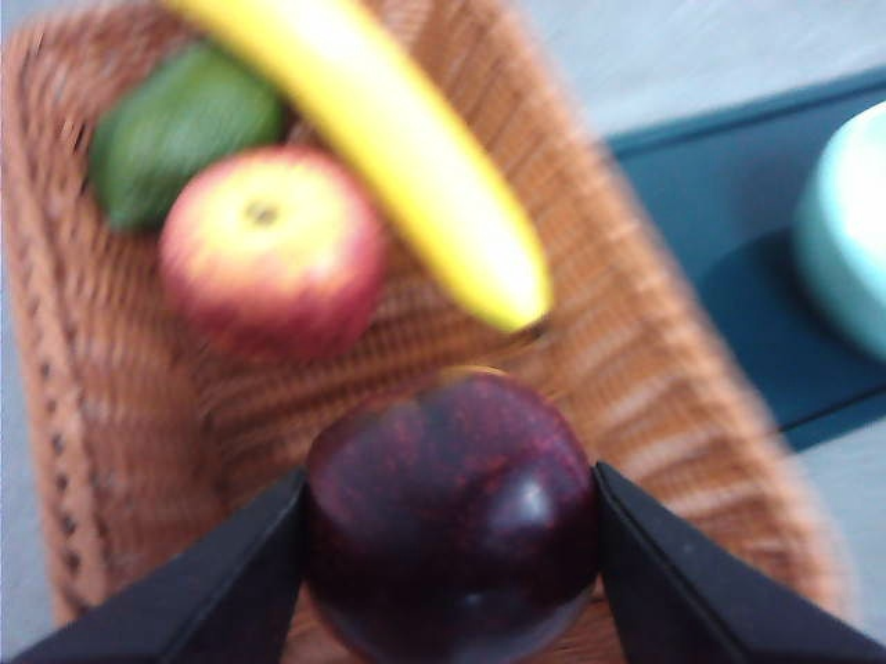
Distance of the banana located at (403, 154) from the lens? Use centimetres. Roughly 22.2 cm.
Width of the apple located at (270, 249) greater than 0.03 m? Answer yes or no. yes
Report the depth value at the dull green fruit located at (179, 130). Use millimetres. It's about 214 mm away.
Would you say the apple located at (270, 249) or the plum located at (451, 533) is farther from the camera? The apple is more distant.
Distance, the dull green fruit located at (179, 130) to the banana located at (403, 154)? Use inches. ~3.0 in
